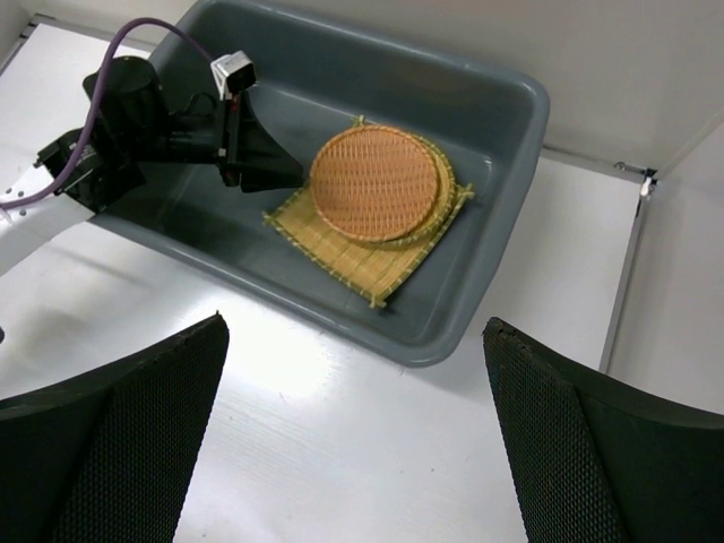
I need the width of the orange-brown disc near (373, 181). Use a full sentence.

Side to side, the width of the orange-brown disc near (373, 181) is about 17.9 centimetres.

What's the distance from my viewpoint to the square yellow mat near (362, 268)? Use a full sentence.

The square yellow mat near (362, 268) has a depth from the camera of 61.1 centimetres.

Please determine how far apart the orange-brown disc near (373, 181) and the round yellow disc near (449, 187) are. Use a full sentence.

The segment joining the orange-brown disc near (373, 181) and the round yellow disc near (449, 187) has a length of 10.8 centimetres.

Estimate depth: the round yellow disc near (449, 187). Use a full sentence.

The range from the camera to the round yellow disc near (449, 187) is 61.9 centimetres.

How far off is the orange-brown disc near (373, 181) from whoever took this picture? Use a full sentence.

From the lens, the orange-brown disc near (373, 181) is about 64.1 centimetres away.

